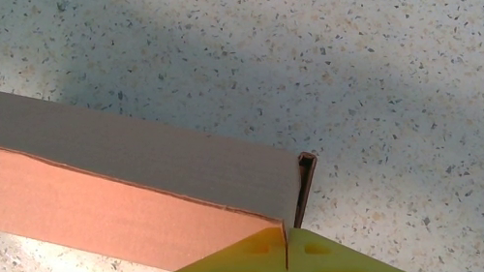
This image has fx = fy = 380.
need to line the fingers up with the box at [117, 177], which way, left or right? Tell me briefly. Left, as far as I can tell.
